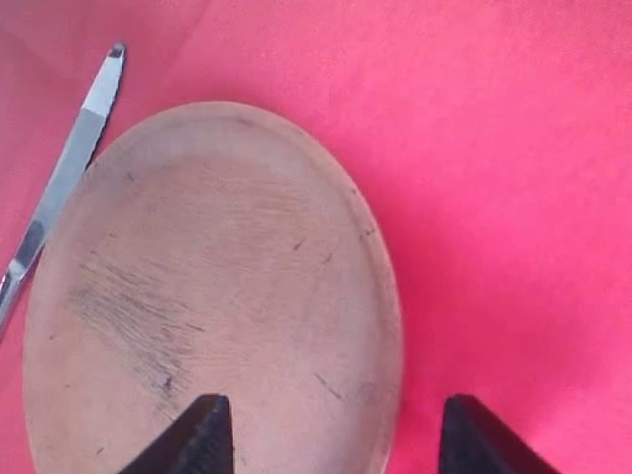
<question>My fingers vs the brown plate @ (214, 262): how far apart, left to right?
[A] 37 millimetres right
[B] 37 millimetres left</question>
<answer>[B]</answer>
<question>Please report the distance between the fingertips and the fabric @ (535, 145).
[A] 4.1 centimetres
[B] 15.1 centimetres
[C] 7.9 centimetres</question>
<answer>[C]</answer>
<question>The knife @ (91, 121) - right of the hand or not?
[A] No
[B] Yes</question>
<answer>[A]</answer>
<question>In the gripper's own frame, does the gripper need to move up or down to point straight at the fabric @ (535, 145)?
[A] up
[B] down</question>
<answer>[A]</answer>
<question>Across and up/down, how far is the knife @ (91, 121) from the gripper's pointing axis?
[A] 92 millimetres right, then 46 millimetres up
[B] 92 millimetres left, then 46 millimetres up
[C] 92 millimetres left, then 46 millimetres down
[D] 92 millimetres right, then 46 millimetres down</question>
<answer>[B]</answer>
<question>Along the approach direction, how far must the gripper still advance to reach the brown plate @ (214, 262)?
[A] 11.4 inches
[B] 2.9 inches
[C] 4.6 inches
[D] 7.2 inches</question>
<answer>[B]</answer>
